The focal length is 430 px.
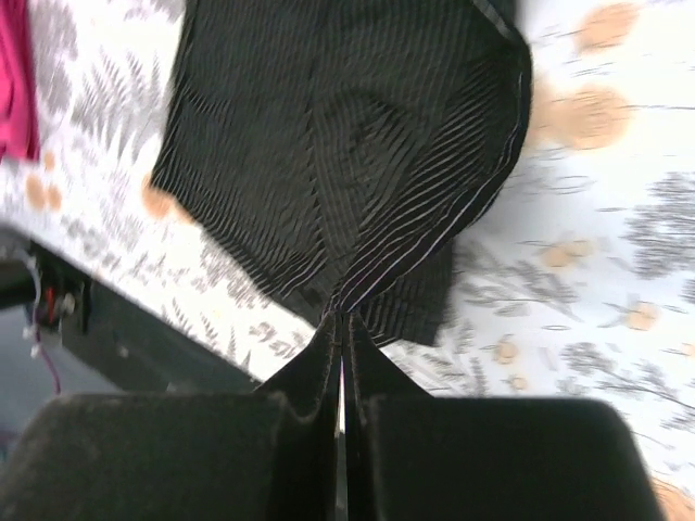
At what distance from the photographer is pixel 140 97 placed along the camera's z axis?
354 millimetres

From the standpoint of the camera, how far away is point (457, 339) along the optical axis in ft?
0.837

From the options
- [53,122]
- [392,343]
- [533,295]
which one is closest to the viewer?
[533,295]

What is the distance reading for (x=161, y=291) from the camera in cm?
39.4

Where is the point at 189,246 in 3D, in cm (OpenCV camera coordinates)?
(-13.4, -1.6, 36.1)

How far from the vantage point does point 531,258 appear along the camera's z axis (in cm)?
22.5

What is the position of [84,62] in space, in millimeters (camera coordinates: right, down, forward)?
(-240, -185, 383)

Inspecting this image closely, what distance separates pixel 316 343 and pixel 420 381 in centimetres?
18.1

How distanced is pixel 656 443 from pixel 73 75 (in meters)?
0.526

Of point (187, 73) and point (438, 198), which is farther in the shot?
point (187, 73)

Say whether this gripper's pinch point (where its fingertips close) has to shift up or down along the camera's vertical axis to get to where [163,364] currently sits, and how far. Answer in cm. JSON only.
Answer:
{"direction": "down", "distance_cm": 7.8}

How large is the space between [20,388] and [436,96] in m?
0.713

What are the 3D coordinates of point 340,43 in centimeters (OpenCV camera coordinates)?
(-0.4, -13.2, 25.2)

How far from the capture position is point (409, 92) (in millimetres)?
234

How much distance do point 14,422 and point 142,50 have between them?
2.086 ft

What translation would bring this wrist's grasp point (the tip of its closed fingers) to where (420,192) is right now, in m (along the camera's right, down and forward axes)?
(0.042, -0.059, 0.086)

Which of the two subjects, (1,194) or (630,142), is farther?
(1,194)

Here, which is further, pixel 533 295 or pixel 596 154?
pixel 533 295

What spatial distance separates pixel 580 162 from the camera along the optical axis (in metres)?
0.204

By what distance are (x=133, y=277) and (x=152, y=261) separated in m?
0.040

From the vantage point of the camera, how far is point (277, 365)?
337mm

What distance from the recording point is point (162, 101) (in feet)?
1.119

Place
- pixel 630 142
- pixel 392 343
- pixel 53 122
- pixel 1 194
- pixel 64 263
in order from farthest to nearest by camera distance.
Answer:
pixel 1 194, pixel 64 263, pixel 53 122, pixel 392 343, pixel 630 142

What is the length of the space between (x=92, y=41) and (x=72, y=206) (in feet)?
0.545

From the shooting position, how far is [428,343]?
0.263m

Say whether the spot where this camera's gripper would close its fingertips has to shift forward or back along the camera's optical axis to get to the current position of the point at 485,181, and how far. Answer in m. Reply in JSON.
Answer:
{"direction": "forward", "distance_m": 0.067}

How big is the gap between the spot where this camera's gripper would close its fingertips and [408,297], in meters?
0.109
